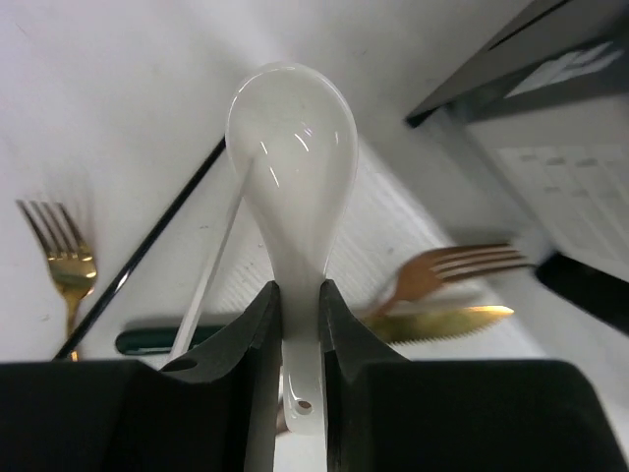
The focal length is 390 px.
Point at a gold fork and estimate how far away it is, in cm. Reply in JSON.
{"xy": [59, 260], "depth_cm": 19.2}
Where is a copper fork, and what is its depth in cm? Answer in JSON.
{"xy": [462, 266], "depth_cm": 18.3}
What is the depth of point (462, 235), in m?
0.190
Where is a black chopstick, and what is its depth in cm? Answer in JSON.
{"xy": [146, 245], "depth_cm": 19.2}
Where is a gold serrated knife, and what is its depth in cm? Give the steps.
Position in the image: (442, 323)
Opposite edges: (436, 308), (441, 340)
Span in pixels = sqrt((441 - 436)**2 + (340 - 308)**2) = 32 px
Real span ~ 1.7 cm
Depth = focal length * real span / span in pixels = 390 * 1.7 / 32 = 20.7 cm
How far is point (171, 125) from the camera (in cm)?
18.0
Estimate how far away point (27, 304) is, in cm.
20.0
